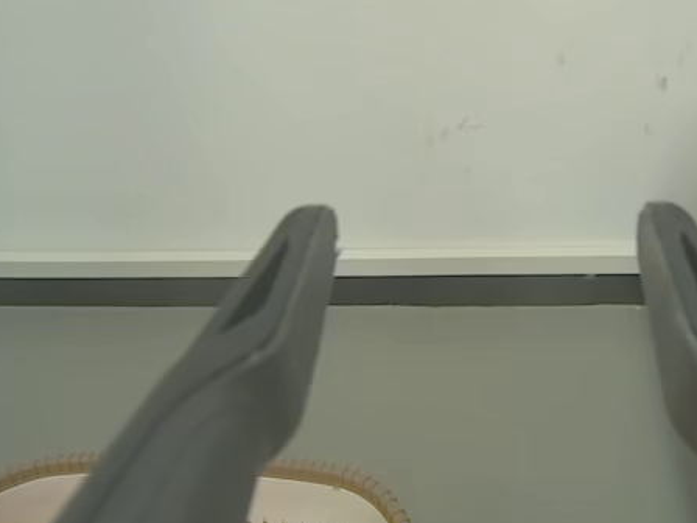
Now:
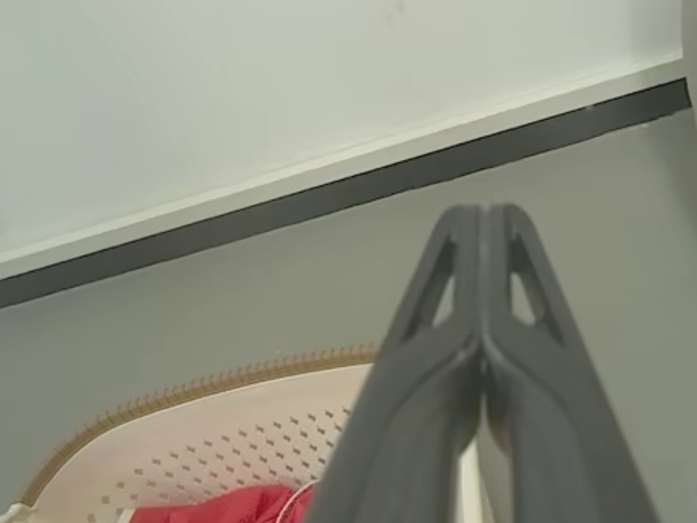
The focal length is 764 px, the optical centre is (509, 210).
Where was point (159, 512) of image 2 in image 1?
out of view
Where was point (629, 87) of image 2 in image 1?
[632, 268]
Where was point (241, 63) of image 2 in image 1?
[282, 142]
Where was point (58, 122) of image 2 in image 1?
[85, 146]
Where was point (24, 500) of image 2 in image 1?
out of view
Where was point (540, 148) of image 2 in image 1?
[536, 299]
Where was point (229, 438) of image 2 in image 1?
hidden
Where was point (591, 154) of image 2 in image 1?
[584, 320]
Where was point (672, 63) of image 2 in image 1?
hidden
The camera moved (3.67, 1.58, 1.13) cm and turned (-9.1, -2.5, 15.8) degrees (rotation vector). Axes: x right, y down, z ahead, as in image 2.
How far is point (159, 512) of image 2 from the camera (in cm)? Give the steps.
Same point in image 1: out of view, so can't triangulate
Depth by eye ≈ 51.9 cm
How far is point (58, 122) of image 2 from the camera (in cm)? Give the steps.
Same point in image 1: (85, 146)
Lens distortion: small
Corrected for the turn = (85, 146) rotated by (9.1, 2.5, -15.8) degrees = (104, 140)
Shift in x = 104 − 58 = 46 px
Pixels from centre = 104 − 509 = -405 px
Depth = (focal length × move right − pixels from centre × move ahead) ÷ shift = (764 × 3.67 − (-405) × 1.13) ÷ 46 = (2803.88 − (-457.65)) ÷ 46 = 3261.53 ÷ 46 = 70.9 cm
